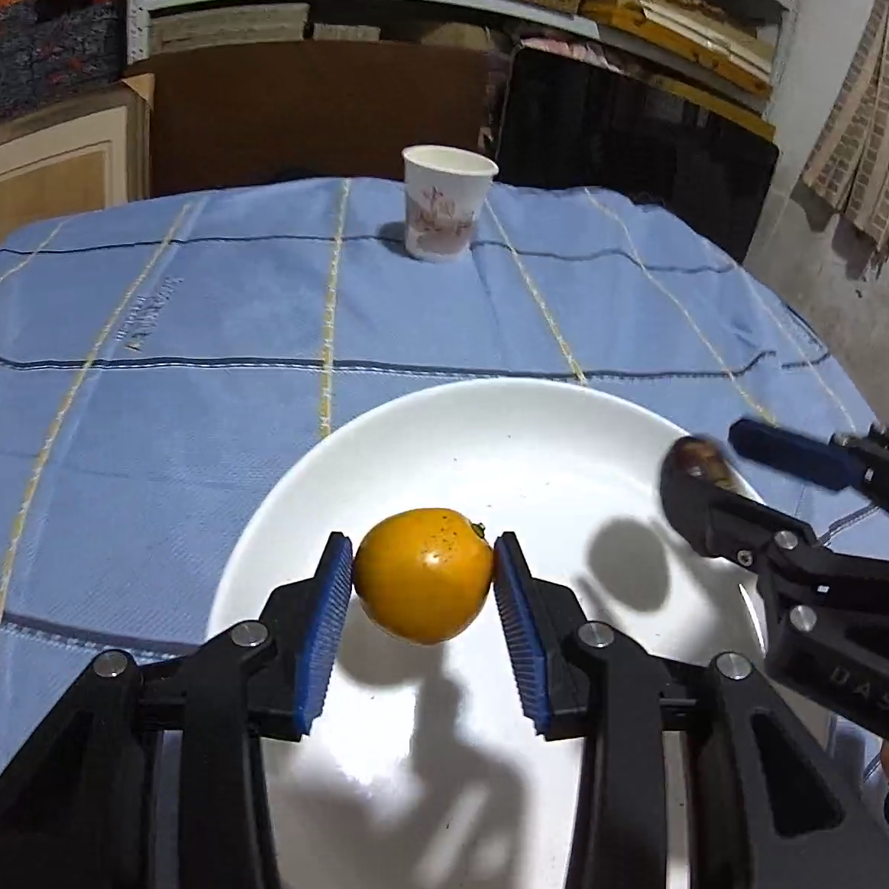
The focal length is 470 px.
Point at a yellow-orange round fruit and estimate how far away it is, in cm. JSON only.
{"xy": [421, 573], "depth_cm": 10.6}
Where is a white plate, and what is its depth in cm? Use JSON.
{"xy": [421, 801], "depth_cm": 12.2}
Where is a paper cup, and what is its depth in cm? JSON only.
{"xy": [447, 184], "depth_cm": 30.8}
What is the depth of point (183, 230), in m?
0.364
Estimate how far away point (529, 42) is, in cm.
89.8
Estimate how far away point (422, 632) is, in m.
0.109
